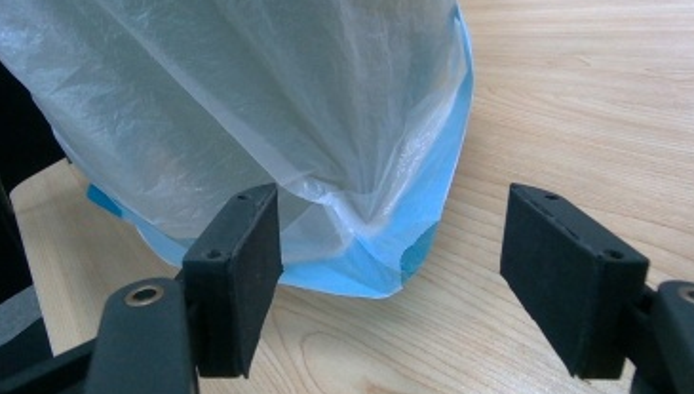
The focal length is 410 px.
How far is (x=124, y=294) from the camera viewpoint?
0.223 feet

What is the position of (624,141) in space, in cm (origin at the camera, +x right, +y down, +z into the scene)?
(15.7, -3.1, 22.7)

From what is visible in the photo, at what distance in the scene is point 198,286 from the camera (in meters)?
0.07

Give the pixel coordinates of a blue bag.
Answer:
(373, 256)

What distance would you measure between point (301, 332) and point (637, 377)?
151mm

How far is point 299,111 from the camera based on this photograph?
0.17 m

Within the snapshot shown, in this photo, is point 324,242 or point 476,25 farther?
point 476,25

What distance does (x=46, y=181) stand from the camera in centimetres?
47.3

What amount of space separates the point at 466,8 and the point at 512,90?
23.8 centimetres

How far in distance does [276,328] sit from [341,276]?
4.7cm

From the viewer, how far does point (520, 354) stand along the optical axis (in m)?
0.16

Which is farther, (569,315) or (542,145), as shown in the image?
(542,145)

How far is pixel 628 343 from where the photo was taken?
6.9 cm

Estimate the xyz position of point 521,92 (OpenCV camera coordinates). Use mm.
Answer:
(130, -78, 303)

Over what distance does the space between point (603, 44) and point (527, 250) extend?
31.1cm

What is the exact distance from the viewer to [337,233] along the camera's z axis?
18.4cm

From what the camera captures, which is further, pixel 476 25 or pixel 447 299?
pixel 476 25

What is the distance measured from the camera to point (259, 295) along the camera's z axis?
8.6 cm
